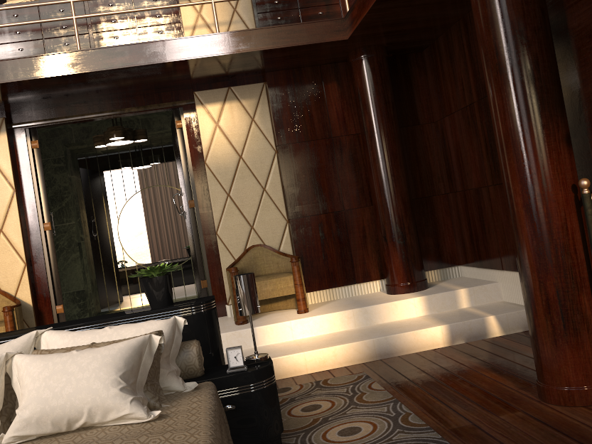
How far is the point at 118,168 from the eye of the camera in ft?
22.6

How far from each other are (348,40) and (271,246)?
1748 mm

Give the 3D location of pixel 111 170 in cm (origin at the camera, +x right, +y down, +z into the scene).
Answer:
(-203, -57, 687)

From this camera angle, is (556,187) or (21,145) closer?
(556,187)

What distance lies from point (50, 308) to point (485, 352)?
11.0ft

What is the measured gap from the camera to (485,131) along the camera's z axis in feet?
14.6

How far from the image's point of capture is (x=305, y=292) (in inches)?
187

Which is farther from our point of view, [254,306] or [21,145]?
[21,145]

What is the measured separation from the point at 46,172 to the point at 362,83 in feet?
11.6

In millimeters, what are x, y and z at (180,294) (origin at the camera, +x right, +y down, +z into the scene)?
(-1278, 798, 6947)

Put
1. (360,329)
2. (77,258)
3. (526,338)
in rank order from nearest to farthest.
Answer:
1. (526,338)
2. (360,329)
3. (77,258)

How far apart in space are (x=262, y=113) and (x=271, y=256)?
1.19 meters

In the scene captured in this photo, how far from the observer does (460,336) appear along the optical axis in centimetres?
414

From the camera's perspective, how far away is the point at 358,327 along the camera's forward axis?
451 cm

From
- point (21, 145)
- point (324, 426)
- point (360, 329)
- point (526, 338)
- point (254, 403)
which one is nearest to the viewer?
point (254, 403)

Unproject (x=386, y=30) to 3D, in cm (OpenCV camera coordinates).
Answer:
(65, -137, 450)

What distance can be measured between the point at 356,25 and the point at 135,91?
1.89 metres

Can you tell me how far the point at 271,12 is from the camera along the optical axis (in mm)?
5287

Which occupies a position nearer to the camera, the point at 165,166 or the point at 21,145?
the point at 21,145

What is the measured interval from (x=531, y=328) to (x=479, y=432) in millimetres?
543

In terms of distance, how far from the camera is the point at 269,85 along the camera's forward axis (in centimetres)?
512

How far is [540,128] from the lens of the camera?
2680 mm

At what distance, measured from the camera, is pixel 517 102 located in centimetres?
271
